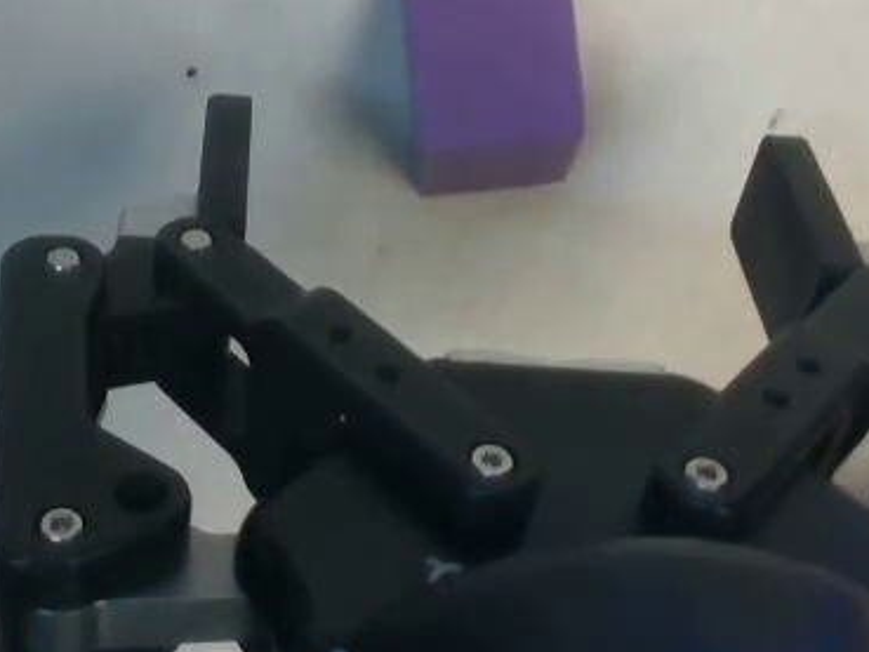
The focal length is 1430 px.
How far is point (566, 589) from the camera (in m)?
0.12
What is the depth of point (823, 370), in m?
0.15
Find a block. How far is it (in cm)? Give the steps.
Location: (488, 45)
Endpoints: (409, 51), (578, 38)
Size in the image = sqrt((578 - 409)^2 + (51 - 38)^2) = 169 px
Real size ≈ 2.9 cm
Distance from the camera = focal length * real size / size in the image = 1430 * 2.9 / 169 = 24.5 cm
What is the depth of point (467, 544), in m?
0.14
